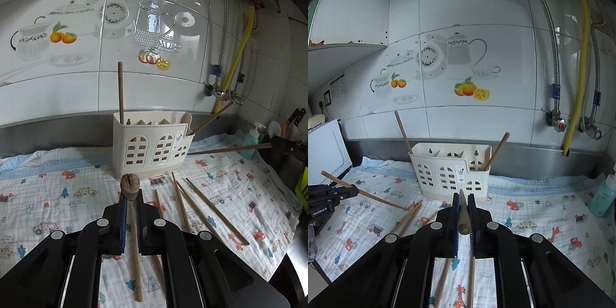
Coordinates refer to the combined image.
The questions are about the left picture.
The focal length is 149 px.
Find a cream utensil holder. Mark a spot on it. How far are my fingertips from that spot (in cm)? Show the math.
Where the fingertips would meet: at (131, 194), depth ≈ 13.1 cm
Cream utensil holder: at (152, 147), depth ≈ 30.1 cm
Ahead = object depth - fingertip depth = 30.1 - 13.1 = 17.0 cm
Right of the fingertips ≈ 4.2 cm
Down from the fingertips ≈ -5.2 cm
Straight-line distance = √(ahead² + right² + down²) = √(17.0² + 4.2² + (-5.2)²) = 18.3 cm
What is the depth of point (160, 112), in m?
0.330
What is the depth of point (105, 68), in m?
0.319
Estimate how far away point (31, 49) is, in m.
0.219
